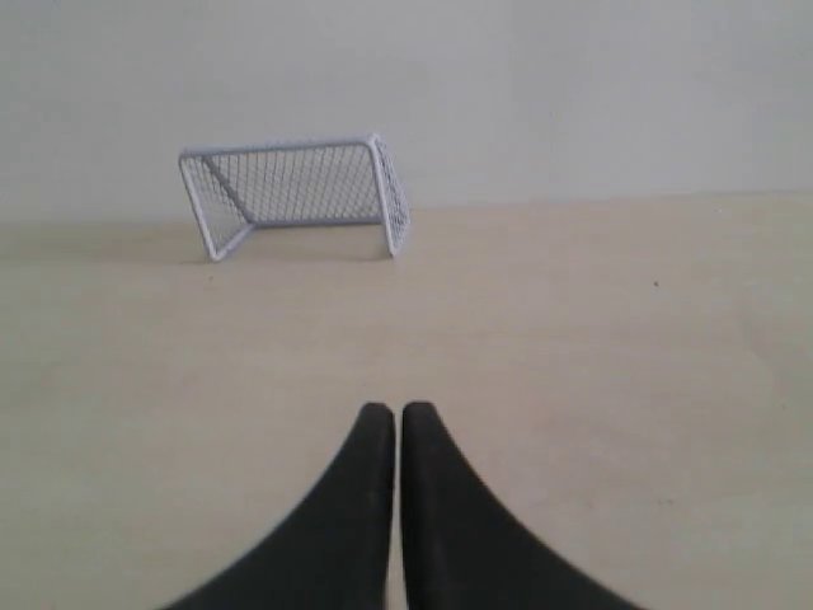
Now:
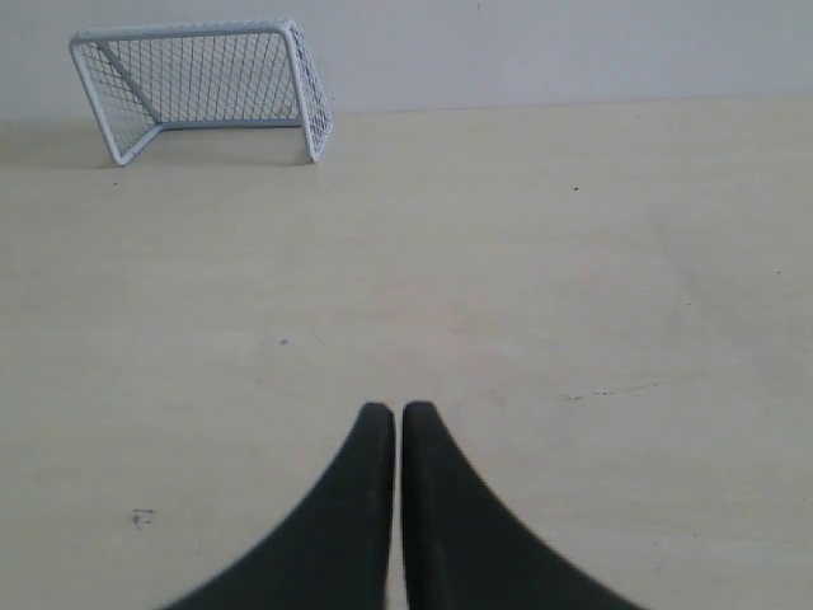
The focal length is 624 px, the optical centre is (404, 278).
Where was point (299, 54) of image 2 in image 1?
[381, 161]
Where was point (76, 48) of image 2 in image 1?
[184, 162]
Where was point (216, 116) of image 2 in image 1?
[302, 215]
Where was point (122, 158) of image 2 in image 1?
[217, 254]
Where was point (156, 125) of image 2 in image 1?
[249, 224]
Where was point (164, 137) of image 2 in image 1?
[256, 235]
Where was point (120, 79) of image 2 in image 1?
[219, 185]
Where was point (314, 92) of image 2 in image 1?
[393, 193]
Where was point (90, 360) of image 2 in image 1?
[187, 447]
